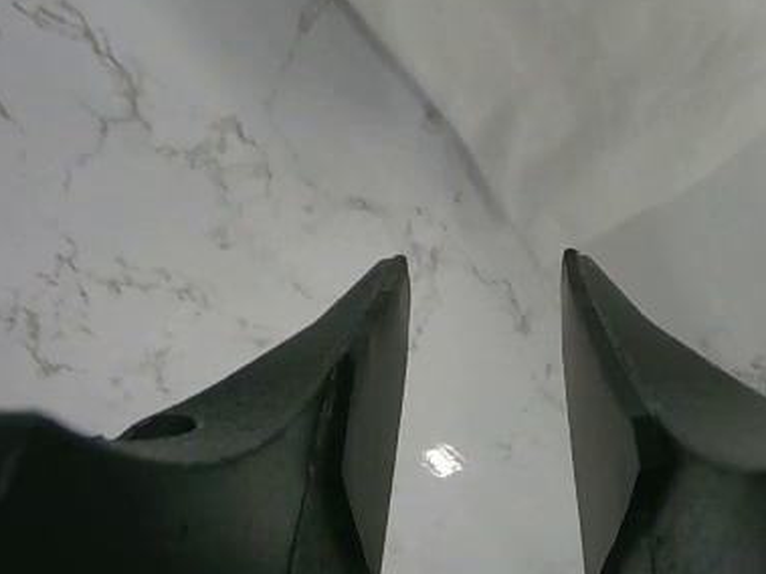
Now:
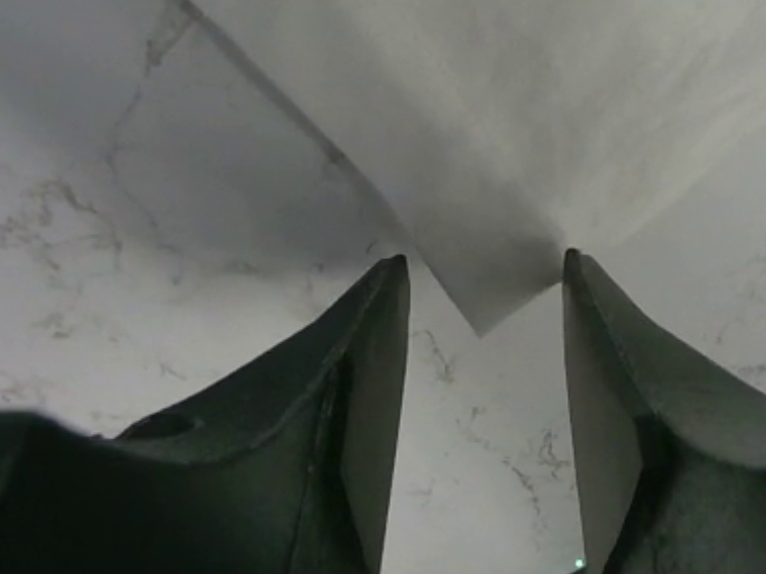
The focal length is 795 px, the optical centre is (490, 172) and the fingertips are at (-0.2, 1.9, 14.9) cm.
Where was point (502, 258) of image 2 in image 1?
[565, 210]
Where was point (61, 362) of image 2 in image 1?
[222, 270]
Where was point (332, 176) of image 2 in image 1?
[430, 130]
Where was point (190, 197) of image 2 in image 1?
[323, 139]
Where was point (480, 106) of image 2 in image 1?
[540, 74]
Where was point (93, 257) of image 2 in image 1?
[252, 183]
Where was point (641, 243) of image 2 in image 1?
[691, 215]
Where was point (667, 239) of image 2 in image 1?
[716, 214]
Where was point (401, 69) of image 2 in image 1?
[480, 42]
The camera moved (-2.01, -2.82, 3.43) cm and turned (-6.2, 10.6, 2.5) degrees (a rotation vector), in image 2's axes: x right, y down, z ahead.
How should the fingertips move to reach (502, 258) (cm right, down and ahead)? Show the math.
Match in image 1: (565, 210)
Lens distortion: small
Corrected for the turn = (565, 210) rotated by (6.2, -10.6, -2.5) degrees = (417, 124)
Parallax in y = 124 - 258 = -134 px
Pixels from centre = 124 - 172 = -48 px
Depth = (focal length * move down - pixels from centre * move ahead) / parallax = (795 * (-2.82) - (-48) * 3.43) / (-134) = (-2241.9 - (-164.64)) / (-134) = -2077.26 / (-134) = 15.5 cm
Right of the camera = (x - centre x) * depth / focal length = (502 - 490) * 15.5 / 795 = 0.2 cm
Down from the camera = (y - centre y) * depth / focal length = (258 - 172) * 15.5 / 795 = 1.7 cm
Offset = (right, down, depth) - fingertips = (0.2, 1.7, 15.5) - (-0.2, 1.9, 14.9) = (0.4, -0.2, 0.6) cm
Between the fingers? maybe
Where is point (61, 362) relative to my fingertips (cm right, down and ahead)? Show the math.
Match in image 1: (222, 270)
Lens distortion: small
Corrected for the turn = (222, 270) rotated by (6.2, -10.6, -2.5) degrees = (52, 204)
Parallax in y = 204 - 362 = -158 px
Pixels from centre = 204 - 172 = 32 px
Depth = (focal length * move down - pixels from centre * move ahead) / parallax = (795 * (-2.82) - 32 * 3.43) / (-158) = (-2241.9 - 109.76) / (-158) = -2351.66 / (-158) = 14.9 cm
Right of the camera = (x - centre x) * depth / focal length = (61 - 490) * 14.9 / 795 = -8.0 cm
Down from the camera = (y - centre y) * depth / focal length = (362 - 172) * 14.9 / 795 = 3.6 cm
Offset = (right, down, depth) - fingertips = (-8.0, 3.6, 14.9) - (-0.2, 1.9, 14.9) = (-7.8, 1.7, 0.0) cm
Between the fingers? no
